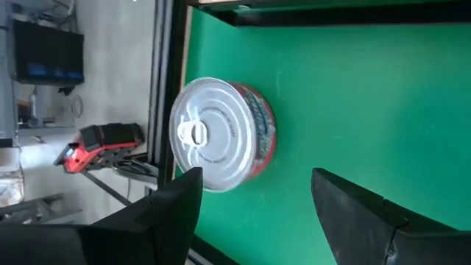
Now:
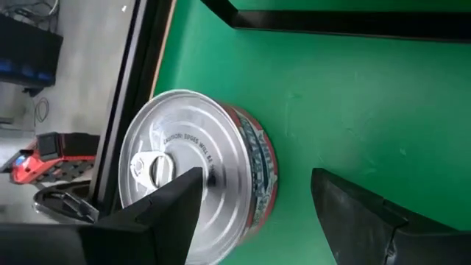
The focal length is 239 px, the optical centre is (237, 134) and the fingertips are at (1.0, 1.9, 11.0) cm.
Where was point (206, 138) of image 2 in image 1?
[225, 107]
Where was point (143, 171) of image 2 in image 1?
[186, 134]
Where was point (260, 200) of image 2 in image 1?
[262, 142]
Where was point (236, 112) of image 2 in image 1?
[243, 88]
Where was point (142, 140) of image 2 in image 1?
[183, 114]
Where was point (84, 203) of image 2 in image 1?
[146, 165]
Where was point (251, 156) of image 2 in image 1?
[254, 114]
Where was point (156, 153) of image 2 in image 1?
[193, 122]
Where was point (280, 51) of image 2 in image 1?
[272, 42]
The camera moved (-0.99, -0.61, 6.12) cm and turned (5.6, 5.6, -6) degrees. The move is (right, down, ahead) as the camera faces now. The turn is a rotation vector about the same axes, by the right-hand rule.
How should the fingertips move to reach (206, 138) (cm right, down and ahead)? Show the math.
Same point in image 1: (225, 107)
Lens distortion: small
Without the rotation = (225, 107) rotated by (-5.6, -5.6, 6) degrees = (203, 128)
Parallax in y = 128 − 138 = -10 px
Pixels from centre = 128 − 134 = -6 px
Depth = (focal length × move down − pixels from centre × move ahead) / parallax = (239 × (-0.61) − (-6) × 6.12) / (-10) = (-145.79 − (-36.72)) / (-10) = -109.07 / (-10) = 10.9 cm
Right of the camera = (x − centre x) × depth / focal length = (206 − 237) × 10.9 / 239 = -1.4 cm
Down from the camera = (y − centre y) × depth / focal length = (138 − 134) × 10.9 / 239 = 0.2 cm
From the fingertips = (right, down, depth) − fingertips = (-1.4, 0.2, 10.9) − (1.0, 1.9, 11.0) = (-2.4, -1.7, -0.1) cm
Would closing now pinch that exact spot? maybe
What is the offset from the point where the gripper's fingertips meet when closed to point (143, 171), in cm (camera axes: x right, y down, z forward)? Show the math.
Same point in image 1: (186, 134)
Lens distortion: small
Without the rotation = (186, 134) rotated by (-5.6, -5.6, 6) degrees = (160, 151)
Parallax in y = 151 − 171 = -20 px
Pixels from centre = 151 − 134 = 17 px
Depth = (focal length × move down − pixels from centre × move ahead) / parallax = (239 × (-0.61) − 17 × 6.12) / (-20) = (-145.79 − 104.04) / (-20) = -249.83 / (-20) = 12.5 cm
Right of the camera = (x − centre x) × depth / focal length = (143 − 237) × 12.5 / 239 = -4.9 cm
Down from the camera = (y − centre y) × depth / focal length = (171 − 134) × 12.5 / 239 = 1.9 cm
From the fingertips = (right, down, depth) − fingertips = (-4.9, 1.9, 12.5) − (1.0, 1.9, 11.0) = (-5.9, 0.0, 1.5) cm
Would closing now pinch that exact spot? no
